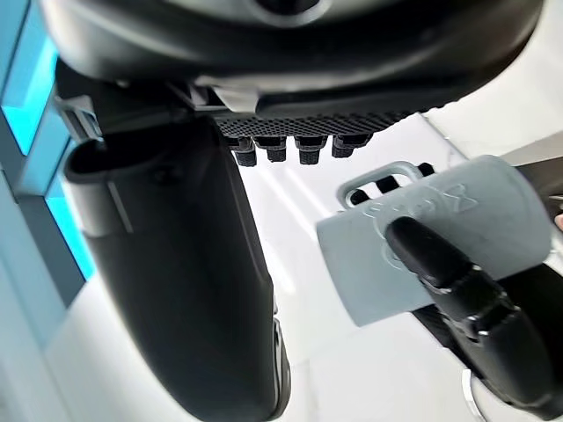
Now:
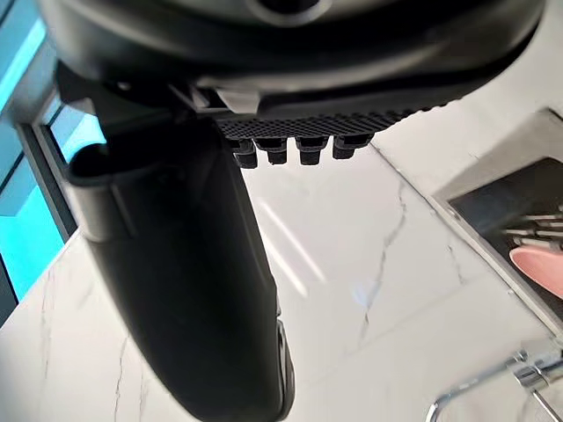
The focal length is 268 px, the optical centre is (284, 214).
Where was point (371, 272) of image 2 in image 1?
hidden
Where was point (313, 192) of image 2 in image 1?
[360, 159]
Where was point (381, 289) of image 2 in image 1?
hidden
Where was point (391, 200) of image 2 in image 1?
[438, 161]
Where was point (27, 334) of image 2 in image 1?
hidden
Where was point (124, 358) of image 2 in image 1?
hidden
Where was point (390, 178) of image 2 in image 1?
[437, 140]
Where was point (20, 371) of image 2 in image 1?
[116, 324]
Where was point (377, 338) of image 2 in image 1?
hidden
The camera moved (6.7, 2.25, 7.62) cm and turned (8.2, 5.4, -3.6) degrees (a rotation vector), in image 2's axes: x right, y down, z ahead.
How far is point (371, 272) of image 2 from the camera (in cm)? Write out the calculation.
Match in image 1: hidden, so can't triangulate
Depth: about 59.9 cm
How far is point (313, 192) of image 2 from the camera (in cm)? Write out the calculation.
Match in image 1: (360, 159)
Lens distortion: small
With the camera's turn undone = (360, 159) rotated by (-8.2, -5.4, 3.6) degrees = (334, 203)
Shift in x = 334 - 313 = 21 px
Pixels from centre = 334 - 284 = 50 px
Depth = (focal length * move right - pixels from centre * move ahead) / shift = (268 * 6.7 - 50 * 7.62) / 21 = (1795.6 - 381) / 21 = 1414.6 / 21 = 67.4 cm
